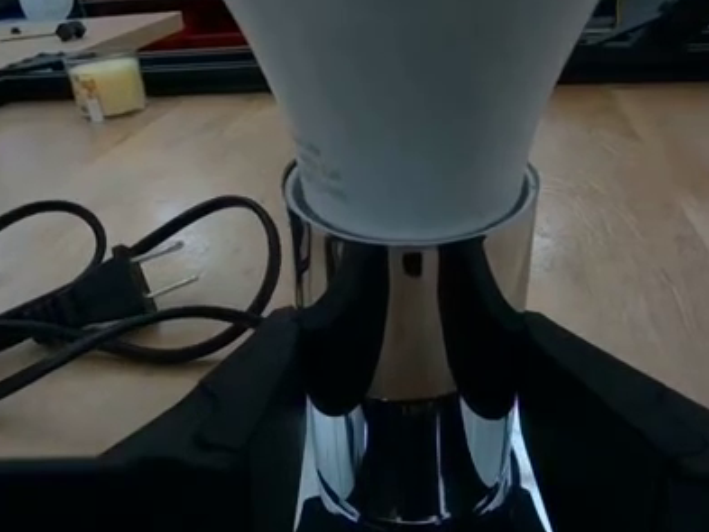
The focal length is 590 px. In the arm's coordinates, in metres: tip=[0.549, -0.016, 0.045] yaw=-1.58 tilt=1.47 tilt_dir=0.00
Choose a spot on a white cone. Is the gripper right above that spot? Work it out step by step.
White cone: at (414, 8)
Where the gripper would land: (418, 513)
Gap right in the image ≈ -0.002 m
Gap up in the image ≈ -0.027 m (measured parallel to the ground, though from here the point appears above the landing spot)
Image right, in the arm's axes = (cos(yaw), sin(yaw)) = (cos(-1.58), sin(-1.58)) = (-0.009, -1.000)
Image up, in the arm's axes = (-sin(yaw), cos(yaw)) = (1.000, -0.009)
Move = gap right × image right + gap up × image up = -0.002 × (-0.009, -1.000) + (-0.027) × (1.000, -0.009) = (-0.027, 0.002) m
New position = tip + move = (0.549, -0.016) + (-0.027, 0.002) = (0.522, -0.014) m
Length of the move = √((-0.027)² + 0.002²) = 0.027 m
Lined up (within 0.02 m)? 0.027 ≥ 0.02, so no
